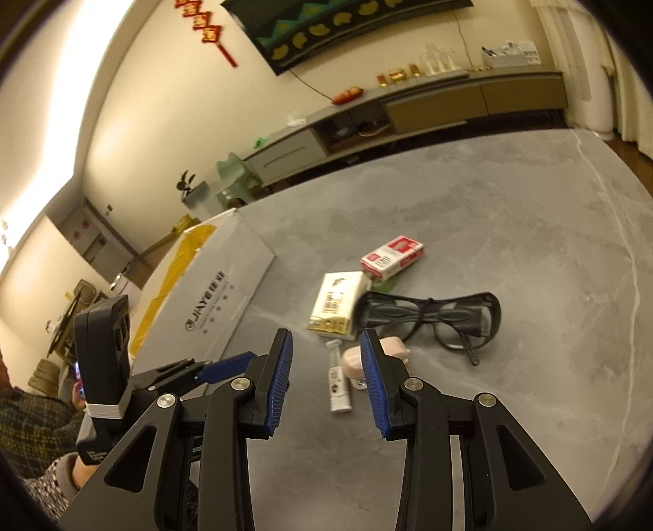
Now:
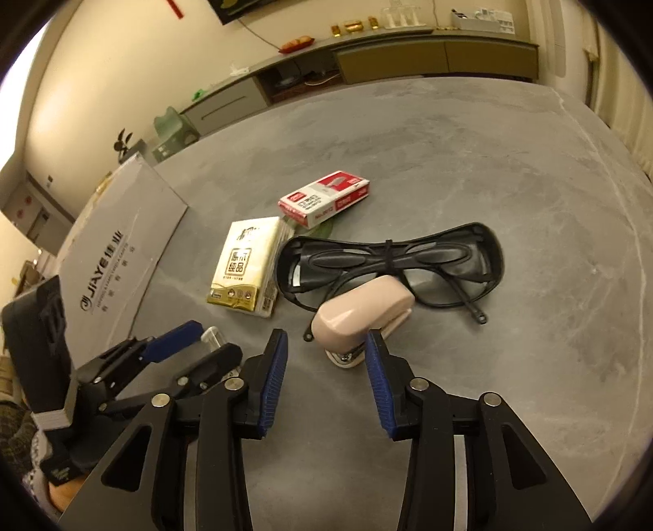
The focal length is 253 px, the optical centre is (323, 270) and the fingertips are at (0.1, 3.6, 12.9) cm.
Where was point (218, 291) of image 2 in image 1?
[317, 321]
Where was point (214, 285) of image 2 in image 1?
[313, 317]
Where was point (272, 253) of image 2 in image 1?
[357, 297]
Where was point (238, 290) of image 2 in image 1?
[333, 320]
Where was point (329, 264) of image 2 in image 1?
[386, 313]
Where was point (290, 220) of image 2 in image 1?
[368, 273]
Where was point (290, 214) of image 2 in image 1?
[369, 269]
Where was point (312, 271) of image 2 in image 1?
[375, 315]
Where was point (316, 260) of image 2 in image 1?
[378, 308]
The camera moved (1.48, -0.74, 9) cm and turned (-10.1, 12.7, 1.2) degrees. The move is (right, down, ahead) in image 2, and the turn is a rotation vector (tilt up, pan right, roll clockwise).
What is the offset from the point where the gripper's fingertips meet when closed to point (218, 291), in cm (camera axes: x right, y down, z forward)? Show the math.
In image 1: (317, 321)
Lens distortion: too large to triangulate
Depth ≈ 18.7 cm
Right of the camera ≈ -8.3 cm
Down from the camera ≈ 1.7 cm
From the fingertips = (right, down, depth) - fingertips = (-8.3, 1.7, 18.7) - (0.1, 3.6, 12.9) = (-8.4, -1.9, 5.8) cm
Between the fingers? no
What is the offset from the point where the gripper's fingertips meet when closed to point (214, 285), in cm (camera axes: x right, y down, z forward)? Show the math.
In image 1: (313, 317)
Lens distortion: too large to triangulate
Depth ≈ 19.3 cm
Right of the camera ≈ -9.0 cm
Down from the camera ≈ 1.2 cm
From the fingertips = (right, down, depth) - fingertips = (-9.0, 1.2, 19.3) - (0.1, 3.6, 12.9) = (-9.1, -2.4, 6.4) cm
Between the fingers? no
